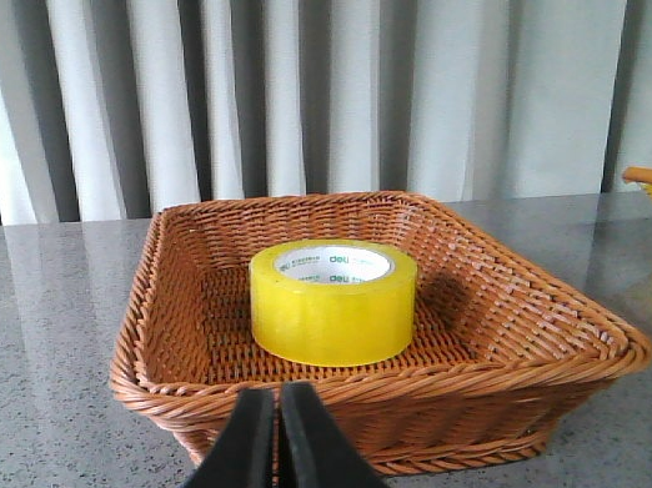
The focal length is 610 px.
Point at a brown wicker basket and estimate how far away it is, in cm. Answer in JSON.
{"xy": [512, 348], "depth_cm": 35.6}
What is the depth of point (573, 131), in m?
0.77
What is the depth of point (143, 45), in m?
0.70
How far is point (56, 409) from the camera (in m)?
0.36
